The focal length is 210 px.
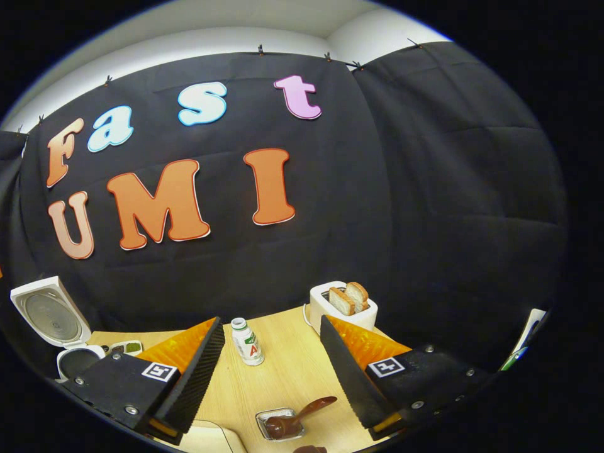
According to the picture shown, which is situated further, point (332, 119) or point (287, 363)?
point (332, 119)

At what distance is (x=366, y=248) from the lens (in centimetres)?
87.8

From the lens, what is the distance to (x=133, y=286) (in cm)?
53.4

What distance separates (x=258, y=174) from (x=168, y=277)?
54.5 centimetres

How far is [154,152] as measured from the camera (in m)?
0.504

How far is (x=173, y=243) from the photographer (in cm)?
58.5

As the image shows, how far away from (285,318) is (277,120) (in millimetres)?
830

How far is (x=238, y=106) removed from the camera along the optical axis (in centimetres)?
58.6

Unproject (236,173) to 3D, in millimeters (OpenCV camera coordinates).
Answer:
(-218, -205, 631)

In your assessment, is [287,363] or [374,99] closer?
[287,363]

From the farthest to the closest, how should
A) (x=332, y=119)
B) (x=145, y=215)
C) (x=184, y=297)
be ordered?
(x=332, y=119) → (x=184, y=297) → (x=145, y=215)

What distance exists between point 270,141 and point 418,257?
80.4 centimetres

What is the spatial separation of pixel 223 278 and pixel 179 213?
1.024 feet

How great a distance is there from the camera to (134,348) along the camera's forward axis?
385mm

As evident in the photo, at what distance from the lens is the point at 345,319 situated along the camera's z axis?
1.324 ft

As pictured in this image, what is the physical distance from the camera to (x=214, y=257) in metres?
0.649

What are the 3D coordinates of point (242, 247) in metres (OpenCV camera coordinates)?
(-0.209, 0.085, 0.681)

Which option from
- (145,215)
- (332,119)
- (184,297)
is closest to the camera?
(145,215)

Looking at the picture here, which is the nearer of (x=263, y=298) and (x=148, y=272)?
(x=148, y=272)

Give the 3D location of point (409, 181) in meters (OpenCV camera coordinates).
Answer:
(0.472, -0.216, 0.752)

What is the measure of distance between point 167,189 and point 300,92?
2.240 feet

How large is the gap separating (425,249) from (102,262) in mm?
1327

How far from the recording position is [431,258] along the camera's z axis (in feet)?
2.349
